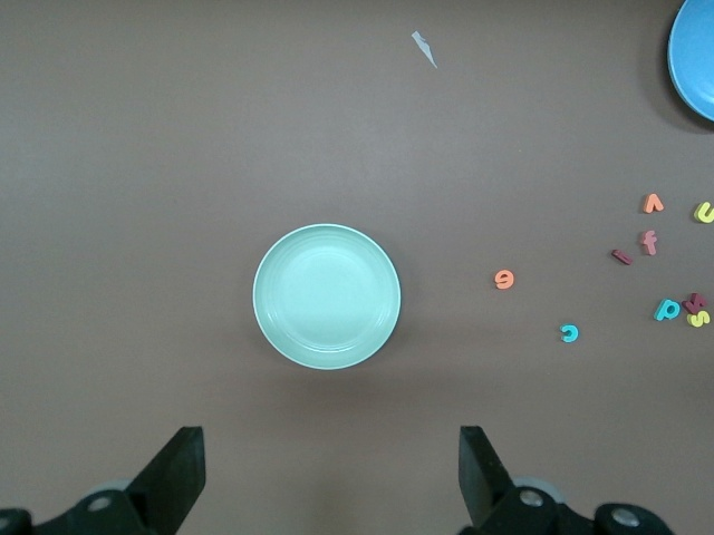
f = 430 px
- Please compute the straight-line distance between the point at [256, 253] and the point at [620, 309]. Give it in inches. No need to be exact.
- 20 inches
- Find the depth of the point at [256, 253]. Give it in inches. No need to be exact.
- 23 inches
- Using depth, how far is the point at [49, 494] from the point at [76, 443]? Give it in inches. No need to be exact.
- 4 inches
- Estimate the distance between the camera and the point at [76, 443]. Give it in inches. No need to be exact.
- 25 inches
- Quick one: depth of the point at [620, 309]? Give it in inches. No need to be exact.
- 23 inches
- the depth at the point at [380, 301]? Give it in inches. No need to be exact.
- 23 inches
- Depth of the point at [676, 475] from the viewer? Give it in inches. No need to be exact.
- 24 inches
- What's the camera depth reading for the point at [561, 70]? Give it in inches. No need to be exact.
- 22 inches
